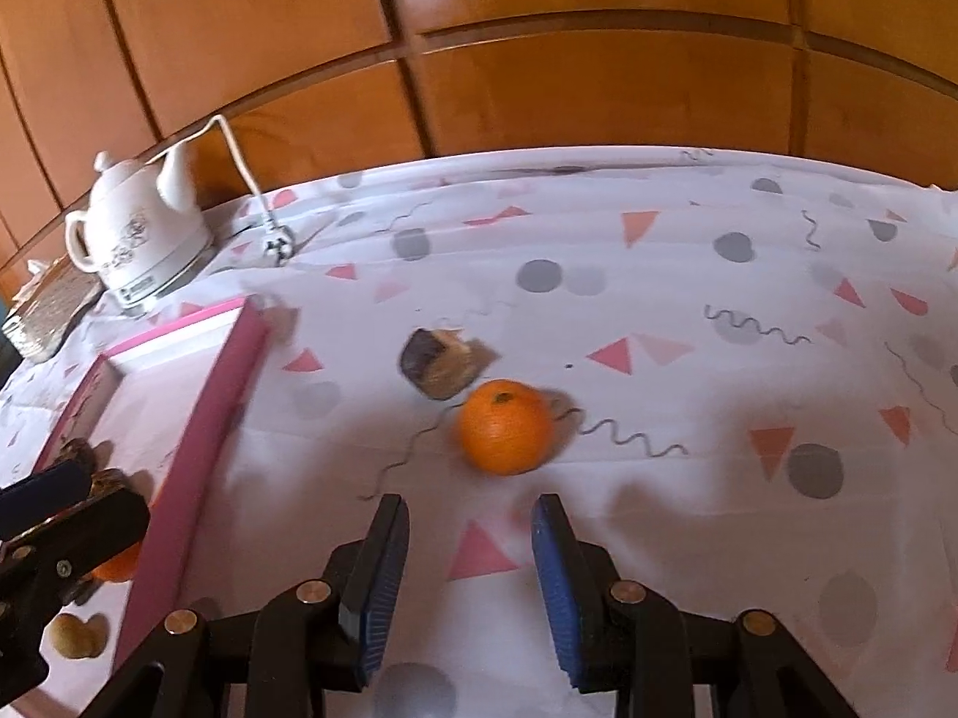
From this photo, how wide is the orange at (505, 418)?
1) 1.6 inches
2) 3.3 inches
1)
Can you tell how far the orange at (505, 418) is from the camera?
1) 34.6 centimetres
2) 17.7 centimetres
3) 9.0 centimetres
2)
